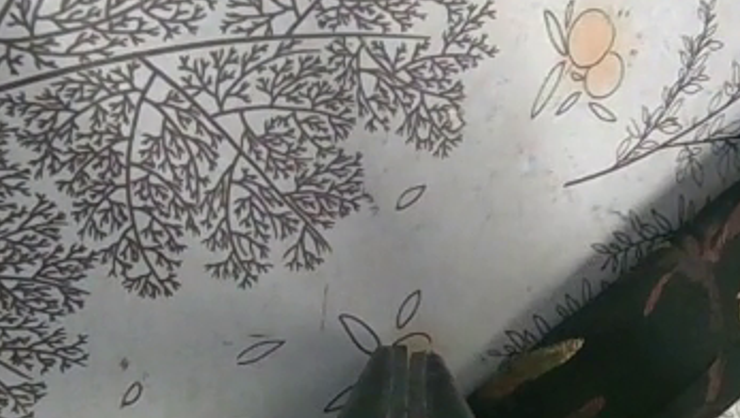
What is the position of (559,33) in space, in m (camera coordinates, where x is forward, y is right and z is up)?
(0.148, 0.031, 0.028)

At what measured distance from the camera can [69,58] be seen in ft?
0.37

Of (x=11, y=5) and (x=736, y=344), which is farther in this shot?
(x=736, y=344)

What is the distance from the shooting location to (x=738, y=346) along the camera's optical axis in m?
0.18

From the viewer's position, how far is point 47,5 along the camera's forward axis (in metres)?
0.11

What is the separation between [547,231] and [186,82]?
0.07 metres

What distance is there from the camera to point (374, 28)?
0.13 metres

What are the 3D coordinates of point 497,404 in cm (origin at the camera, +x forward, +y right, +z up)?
(16.1, 2.3, -3.5)

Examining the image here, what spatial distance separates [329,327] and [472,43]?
49mm

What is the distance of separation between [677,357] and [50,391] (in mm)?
110

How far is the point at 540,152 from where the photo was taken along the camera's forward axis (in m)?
0.15

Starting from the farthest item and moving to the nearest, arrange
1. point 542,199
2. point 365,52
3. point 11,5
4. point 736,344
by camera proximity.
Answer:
point 736,344, point 542,199, point 365,52, point 11,5

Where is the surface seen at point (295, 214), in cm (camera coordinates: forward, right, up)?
(13.4, -1.1, -0.1)

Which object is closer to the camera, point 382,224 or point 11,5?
point 11,5

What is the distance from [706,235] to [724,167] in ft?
0.05

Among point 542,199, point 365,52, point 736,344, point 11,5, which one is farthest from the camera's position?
point 736,344

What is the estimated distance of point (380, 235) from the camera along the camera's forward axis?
0.14 metres

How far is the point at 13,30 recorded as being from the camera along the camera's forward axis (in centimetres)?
10.9

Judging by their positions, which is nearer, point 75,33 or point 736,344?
point 75,33

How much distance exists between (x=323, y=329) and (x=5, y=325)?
0.151 feet

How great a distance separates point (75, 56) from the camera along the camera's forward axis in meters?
0.11

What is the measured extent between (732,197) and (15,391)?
13.2cm

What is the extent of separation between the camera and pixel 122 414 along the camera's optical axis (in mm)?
130
